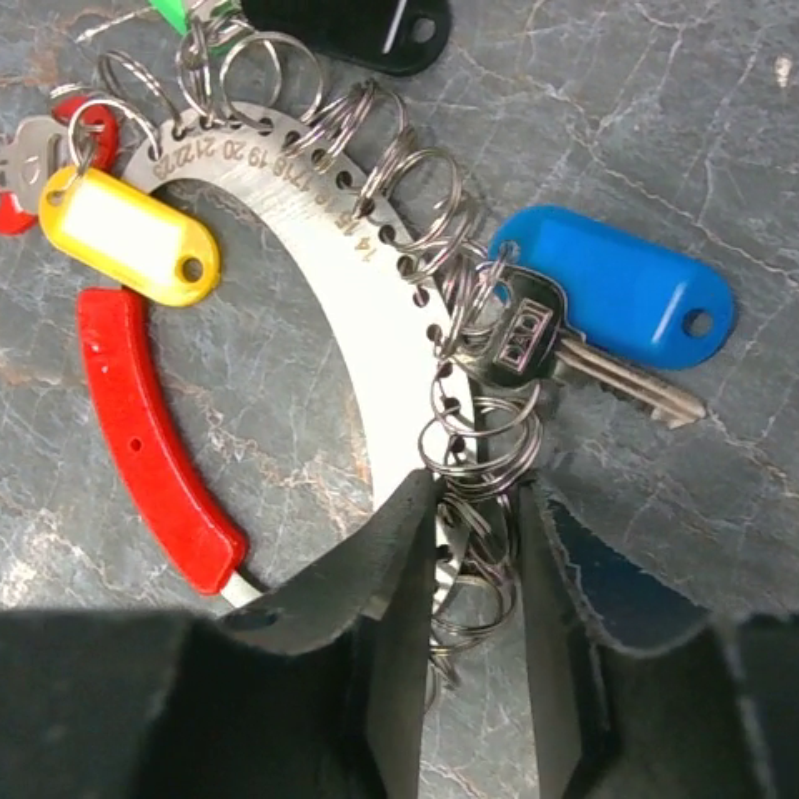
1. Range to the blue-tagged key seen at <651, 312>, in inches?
5.3
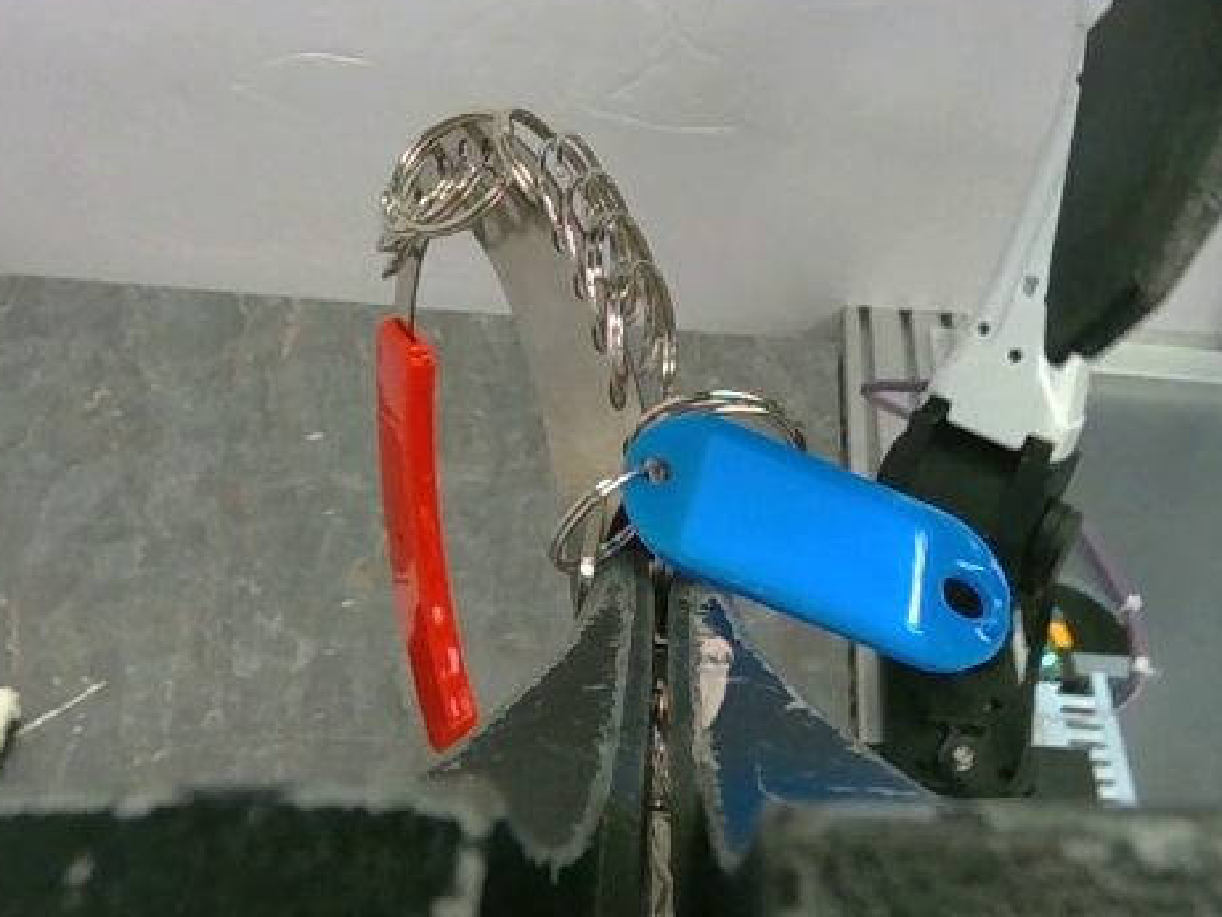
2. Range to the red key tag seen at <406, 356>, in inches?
7.9
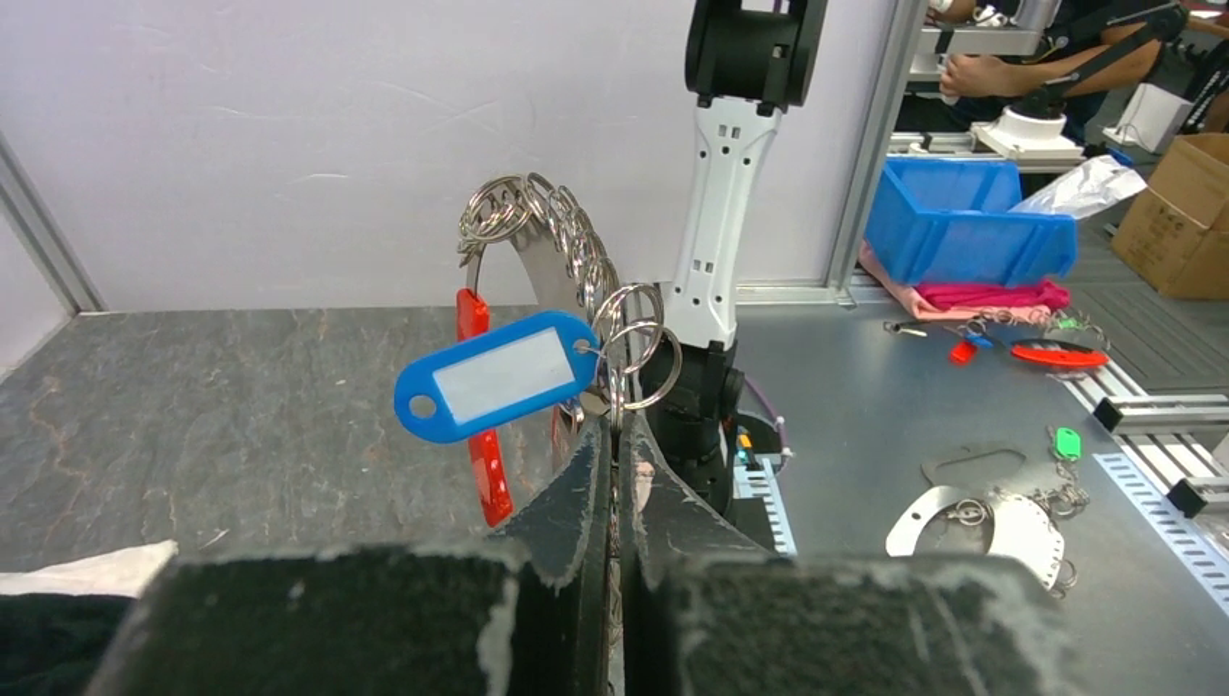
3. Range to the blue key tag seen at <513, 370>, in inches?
5.6
